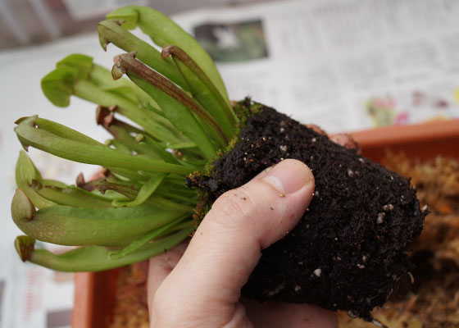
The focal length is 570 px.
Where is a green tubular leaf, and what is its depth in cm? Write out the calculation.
Pixel: (90, 151)
Edge pixels: (15, 129), (190, 172)
Apparent size = √((190 - 15)² + (172 - 129)²) = 180 px
Actual size ≈ 6.8 cm
Depth = focal length · actual size / apparent size = 570 · 6.8 / 180 = 21.5 cm
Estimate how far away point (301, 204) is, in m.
0.23
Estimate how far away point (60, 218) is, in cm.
22.1
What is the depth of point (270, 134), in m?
0.24
